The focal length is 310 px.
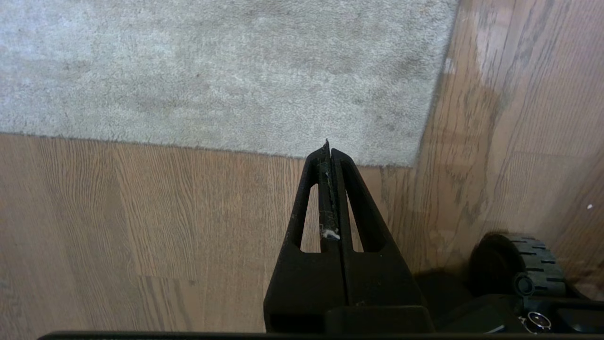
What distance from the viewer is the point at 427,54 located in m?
0.408

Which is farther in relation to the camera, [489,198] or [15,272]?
[15,272]

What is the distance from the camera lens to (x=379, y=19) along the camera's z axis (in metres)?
0.394

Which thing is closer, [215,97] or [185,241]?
[215,97]

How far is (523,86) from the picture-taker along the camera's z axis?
0.433 m

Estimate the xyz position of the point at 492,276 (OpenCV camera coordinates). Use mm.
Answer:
(310, 162, 489)

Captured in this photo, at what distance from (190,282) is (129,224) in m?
0.163

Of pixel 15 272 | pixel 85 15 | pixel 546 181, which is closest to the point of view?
pixel 85 15

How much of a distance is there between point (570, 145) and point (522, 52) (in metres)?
0.174

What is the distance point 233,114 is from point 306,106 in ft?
0.365

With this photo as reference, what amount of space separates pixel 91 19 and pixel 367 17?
1.220ft

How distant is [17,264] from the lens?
2.061ft

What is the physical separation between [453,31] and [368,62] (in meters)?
0.121

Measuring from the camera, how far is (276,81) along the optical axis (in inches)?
17.10

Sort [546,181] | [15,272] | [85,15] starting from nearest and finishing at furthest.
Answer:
[85,15]
[546,181]
[15,272]

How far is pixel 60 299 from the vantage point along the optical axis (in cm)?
66.0

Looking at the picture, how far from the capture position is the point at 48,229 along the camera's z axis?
1.918 feet

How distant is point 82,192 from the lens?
54.2 centimetres

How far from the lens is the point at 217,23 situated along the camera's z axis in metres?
0.406

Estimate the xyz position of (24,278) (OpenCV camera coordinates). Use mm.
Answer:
(-583, 216, 643)

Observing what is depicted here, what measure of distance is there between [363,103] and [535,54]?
0.798 feet

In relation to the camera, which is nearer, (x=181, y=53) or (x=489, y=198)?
(x=181, y=53)

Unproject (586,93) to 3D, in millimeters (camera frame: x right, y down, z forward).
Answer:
(410, -119, 434)
